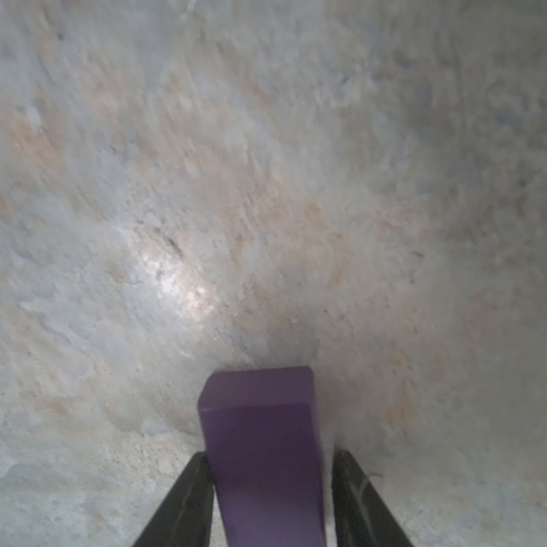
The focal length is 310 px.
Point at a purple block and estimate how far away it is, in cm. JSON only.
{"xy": [257, 409], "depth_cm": 7.4}
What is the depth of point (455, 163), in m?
0.072
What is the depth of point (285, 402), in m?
0.074
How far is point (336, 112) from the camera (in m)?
0.071
